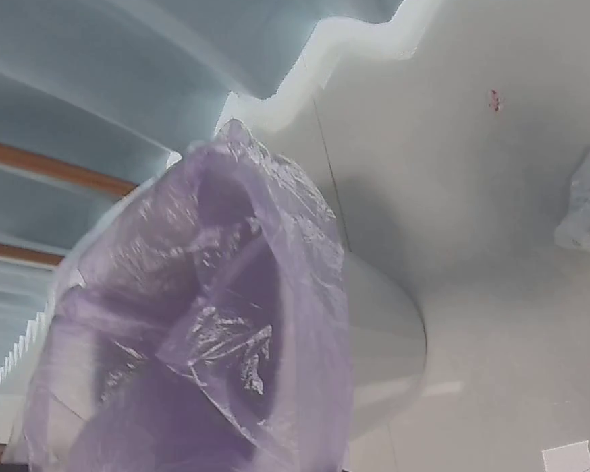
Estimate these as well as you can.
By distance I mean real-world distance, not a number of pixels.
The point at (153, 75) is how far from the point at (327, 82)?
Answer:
27.4 centimetres.
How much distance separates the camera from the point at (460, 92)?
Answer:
38.7 centimetres.
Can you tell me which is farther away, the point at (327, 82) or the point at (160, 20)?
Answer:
The point at (327, 82).
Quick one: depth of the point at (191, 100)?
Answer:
59.4 centimetres.
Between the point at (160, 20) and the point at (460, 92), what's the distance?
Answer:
37.5 centimetres.
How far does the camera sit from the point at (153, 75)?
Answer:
53.5 centimetres.
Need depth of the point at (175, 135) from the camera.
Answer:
59.9 centimetres.
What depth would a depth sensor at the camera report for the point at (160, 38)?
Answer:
51.2 centimetres.
